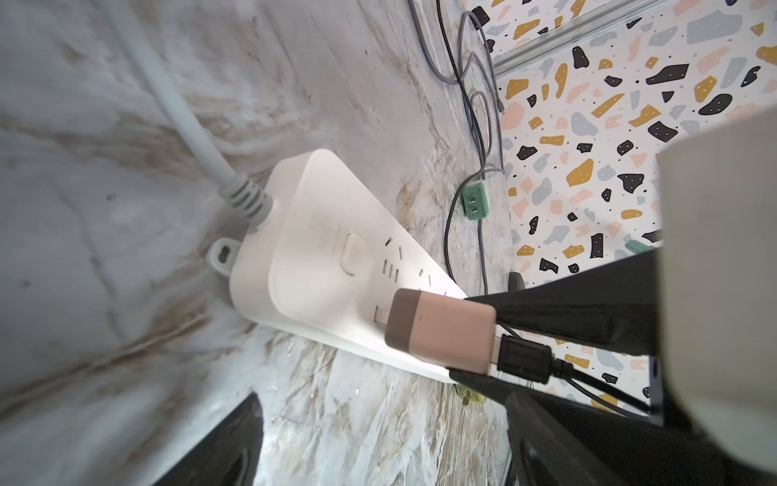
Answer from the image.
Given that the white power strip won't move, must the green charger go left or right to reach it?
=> left
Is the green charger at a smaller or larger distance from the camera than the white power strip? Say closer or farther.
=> farther
